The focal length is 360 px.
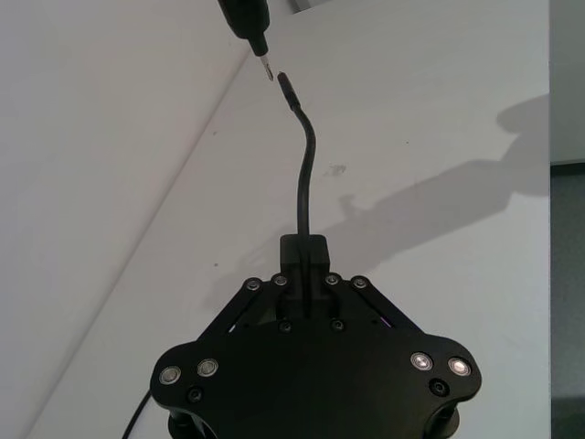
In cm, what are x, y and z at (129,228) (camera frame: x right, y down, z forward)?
(-26.3, 1.1, 58.0)

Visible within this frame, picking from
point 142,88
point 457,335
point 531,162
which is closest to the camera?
point 457,335

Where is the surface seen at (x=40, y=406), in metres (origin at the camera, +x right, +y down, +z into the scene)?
(-0.314, 0.232, 0.445)

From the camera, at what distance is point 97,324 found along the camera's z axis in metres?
0.505

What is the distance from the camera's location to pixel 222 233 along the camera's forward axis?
50.3 centimetres

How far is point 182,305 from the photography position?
0.451 metres

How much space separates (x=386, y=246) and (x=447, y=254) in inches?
2.40

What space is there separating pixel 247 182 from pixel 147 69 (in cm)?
28.8

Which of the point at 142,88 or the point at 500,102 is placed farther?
the point at 142,88

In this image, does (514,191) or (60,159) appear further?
(60,159)

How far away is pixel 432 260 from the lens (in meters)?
0.350

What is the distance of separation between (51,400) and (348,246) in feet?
1.383

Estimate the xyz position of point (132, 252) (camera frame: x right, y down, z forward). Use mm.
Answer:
(-258, 51, 579)

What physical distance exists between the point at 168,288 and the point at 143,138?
28.5 centimetres

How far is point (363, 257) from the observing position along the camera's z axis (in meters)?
0.383

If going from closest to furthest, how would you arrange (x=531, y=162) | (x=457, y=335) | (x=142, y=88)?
(x=457, y=335) → (x=531, y=162) → (x=142, y=88)

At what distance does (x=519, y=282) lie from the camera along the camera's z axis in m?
0.307

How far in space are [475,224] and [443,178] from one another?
0.234 feet

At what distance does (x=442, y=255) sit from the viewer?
34.9 cm

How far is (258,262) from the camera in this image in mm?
442

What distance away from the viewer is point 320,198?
46.1 centimetres

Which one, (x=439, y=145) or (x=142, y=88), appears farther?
(x=142, y=88)

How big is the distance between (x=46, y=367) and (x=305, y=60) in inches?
25.57
